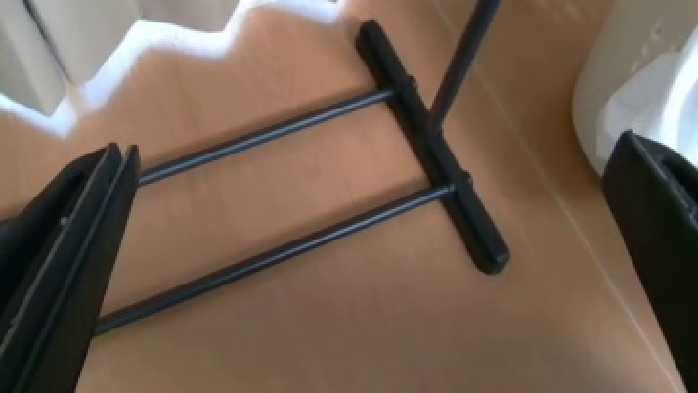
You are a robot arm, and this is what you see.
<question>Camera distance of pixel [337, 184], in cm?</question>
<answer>Approximately 87.3 centimetres.</answer>
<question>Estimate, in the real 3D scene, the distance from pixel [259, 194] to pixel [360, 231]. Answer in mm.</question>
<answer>Approximately 144 millimetres.</answer>
